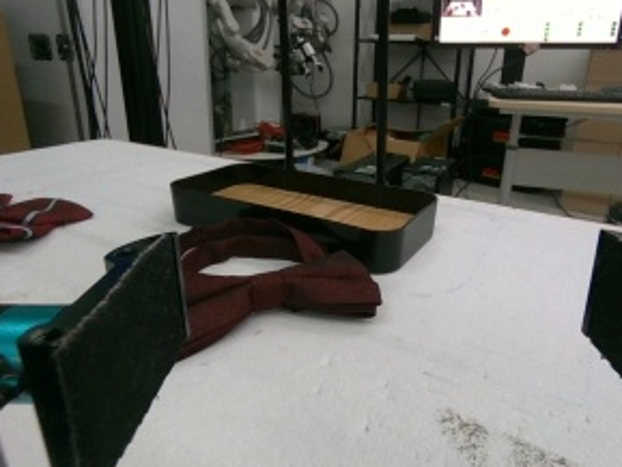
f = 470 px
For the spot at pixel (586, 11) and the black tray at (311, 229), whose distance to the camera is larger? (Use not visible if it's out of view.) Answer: Seen from the camera, of the spot at pixel (586, 11) and the black tray at (311, 229) the further one is the spot at pixel (586, 11).
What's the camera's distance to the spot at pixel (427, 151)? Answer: From the lens, the spot at pixel (427, 151) is about 257.2 centimeters away.
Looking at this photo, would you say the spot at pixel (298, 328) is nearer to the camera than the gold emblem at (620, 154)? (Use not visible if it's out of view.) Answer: not visible
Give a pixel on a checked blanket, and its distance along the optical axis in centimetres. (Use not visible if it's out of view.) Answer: not visible
